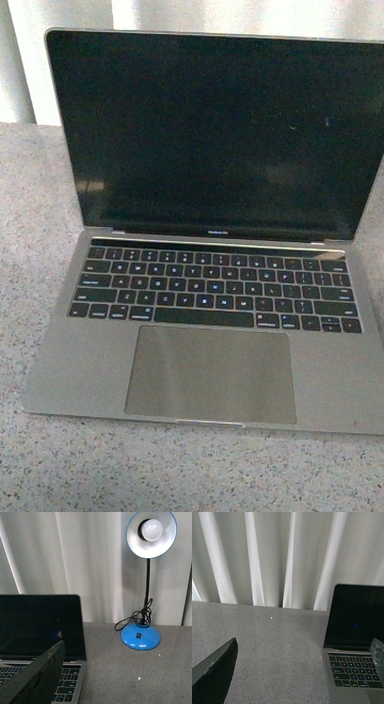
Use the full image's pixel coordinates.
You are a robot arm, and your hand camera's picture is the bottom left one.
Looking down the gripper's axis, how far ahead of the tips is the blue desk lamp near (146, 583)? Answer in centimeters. About 40.3 centimetres, forward only.
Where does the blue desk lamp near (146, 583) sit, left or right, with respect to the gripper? The answer is right.
